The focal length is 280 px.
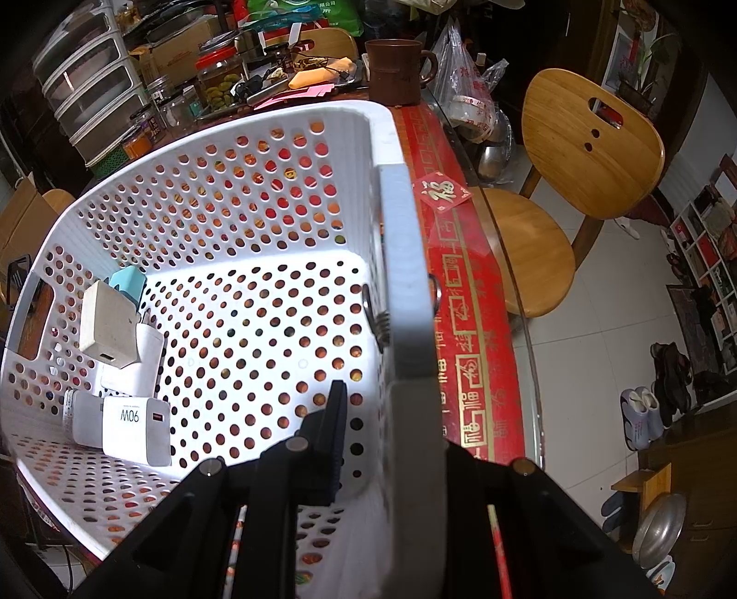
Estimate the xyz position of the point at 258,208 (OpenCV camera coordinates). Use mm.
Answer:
(-78, -80, 191)

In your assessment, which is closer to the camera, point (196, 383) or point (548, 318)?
point (196, 383)

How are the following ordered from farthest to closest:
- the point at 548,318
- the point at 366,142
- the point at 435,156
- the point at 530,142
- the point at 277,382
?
the point at 548,318 > the point at 530,142 > the point at 435,156 > the point at 277,382 > the point at 366,142

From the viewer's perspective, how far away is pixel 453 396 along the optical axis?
0.18 meters

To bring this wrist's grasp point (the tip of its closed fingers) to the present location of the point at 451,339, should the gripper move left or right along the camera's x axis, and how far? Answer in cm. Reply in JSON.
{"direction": "right", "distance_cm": 6.4}

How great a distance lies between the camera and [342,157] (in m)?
0.15

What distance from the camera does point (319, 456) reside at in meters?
0.08

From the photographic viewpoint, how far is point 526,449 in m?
0.17

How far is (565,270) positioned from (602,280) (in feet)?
2.42

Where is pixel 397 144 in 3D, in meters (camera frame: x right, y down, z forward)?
(0.014, -0.073, 0.104)

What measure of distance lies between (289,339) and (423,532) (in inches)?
6.74

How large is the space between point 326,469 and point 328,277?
16.3 centimetres

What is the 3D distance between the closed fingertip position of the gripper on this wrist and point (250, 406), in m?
0.10

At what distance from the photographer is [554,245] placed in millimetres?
665

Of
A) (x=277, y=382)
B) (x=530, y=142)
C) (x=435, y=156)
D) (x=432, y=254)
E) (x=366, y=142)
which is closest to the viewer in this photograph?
(x=366, y=142)

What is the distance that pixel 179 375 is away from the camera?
0.20m

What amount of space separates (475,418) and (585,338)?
3.678ft

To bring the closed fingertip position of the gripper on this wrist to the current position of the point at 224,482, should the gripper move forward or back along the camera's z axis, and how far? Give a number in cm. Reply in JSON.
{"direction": "back", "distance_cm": 6.6}

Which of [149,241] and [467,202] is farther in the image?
[467,202]

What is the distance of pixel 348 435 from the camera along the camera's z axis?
17.5 centimetres

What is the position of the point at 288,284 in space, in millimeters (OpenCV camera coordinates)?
(-59, -25, 220)

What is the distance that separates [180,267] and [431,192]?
265mm

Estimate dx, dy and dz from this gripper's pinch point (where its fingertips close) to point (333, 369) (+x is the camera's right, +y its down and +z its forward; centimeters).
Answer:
(-2.2, 0.0, 6.4)

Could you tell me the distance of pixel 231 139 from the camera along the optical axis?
0.14m

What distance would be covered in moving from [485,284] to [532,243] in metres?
0.61

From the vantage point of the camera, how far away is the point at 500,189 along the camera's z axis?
763mm
